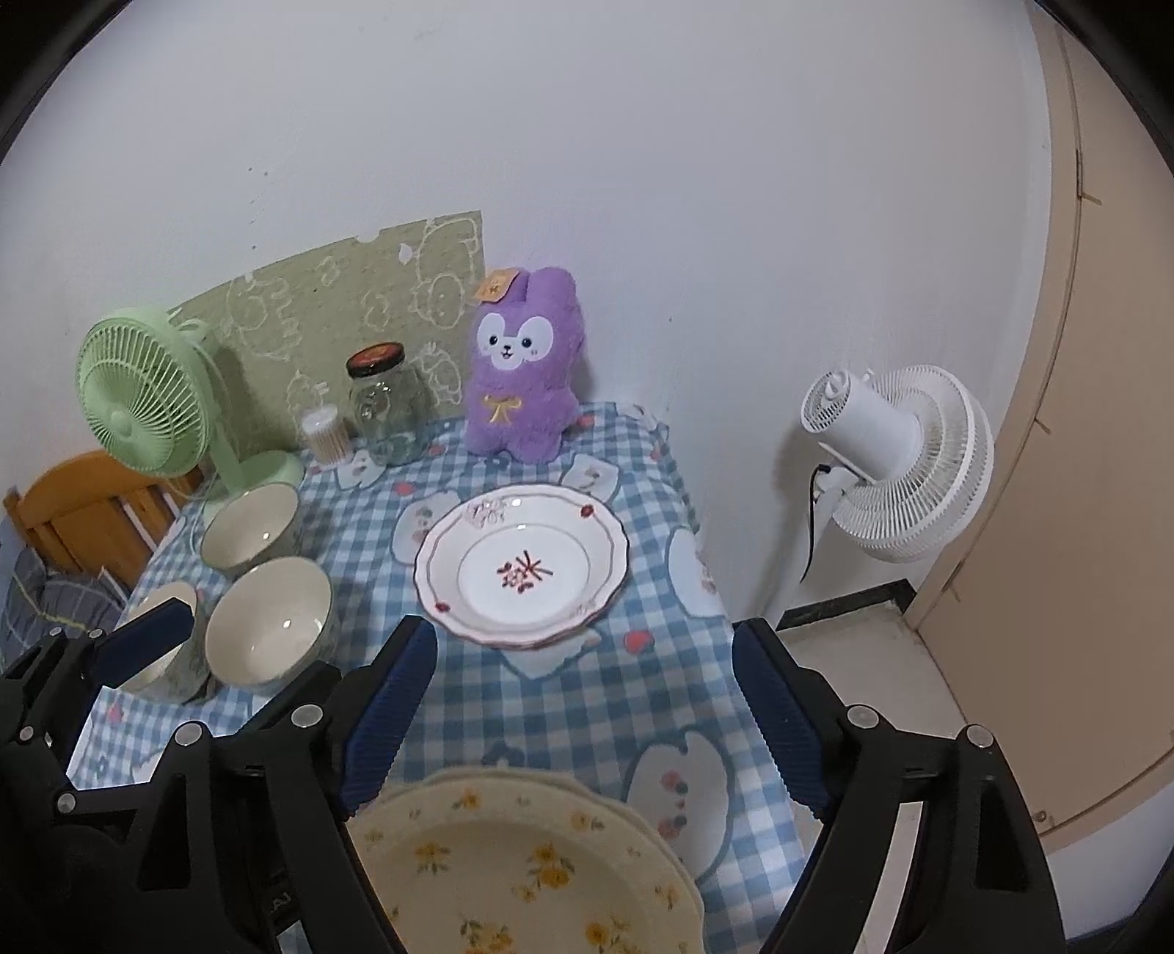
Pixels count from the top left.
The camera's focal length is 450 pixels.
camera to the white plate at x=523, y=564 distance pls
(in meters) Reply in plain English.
The depth of the white plate at x=523, y=564 is 0.391 m.
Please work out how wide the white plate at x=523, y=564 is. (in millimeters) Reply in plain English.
The width of the white plate at x=523, y=564 is 175 mm.
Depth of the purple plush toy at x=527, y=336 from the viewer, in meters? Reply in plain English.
In camera coordinates, the purple plush toy at x=527, y=336 has a depth of 0.457 m.
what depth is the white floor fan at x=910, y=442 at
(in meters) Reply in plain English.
The depth of the white floor fan at x=910, y=442 is 0.470 m.
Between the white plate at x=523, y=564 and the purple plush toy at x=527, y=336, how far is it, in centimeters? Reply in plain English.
The vector from the purple plush toy at x=527, y=336 to the white plate at x=523, y=564 has a length of 24.1 cm.
